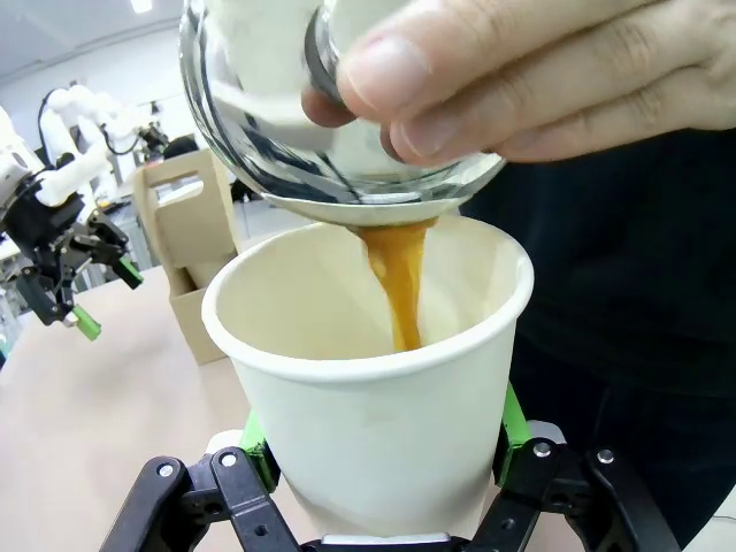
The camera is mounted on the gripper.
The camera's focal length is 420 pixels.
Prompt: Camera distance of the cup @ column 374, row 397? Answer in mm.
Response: Looking through the camera, the cup @ column 374, row 397 is about 71 millimetres away.

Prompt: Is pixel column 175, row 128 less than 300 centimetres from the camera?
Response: No.

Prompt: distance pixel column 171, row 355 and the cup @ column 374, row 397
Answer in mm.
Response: Going straight from pixel column 171, row 355 to the cup @ column 374, row 397 covers 484 millimetres.

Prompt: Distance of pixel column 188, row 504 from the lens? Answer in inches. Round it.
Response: From the viewpoint of this photo, pixel column 188, row 504 is 3 inches away.

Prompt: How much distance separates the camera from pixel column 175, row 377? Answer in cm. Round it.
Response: Looking through the camera, pixel column 175, row 377 is about 44 centimetres away.

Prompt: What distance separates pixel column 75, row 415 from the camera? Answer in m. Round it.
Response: The depth of pixel column 75, row 415 is 0.39 metres.

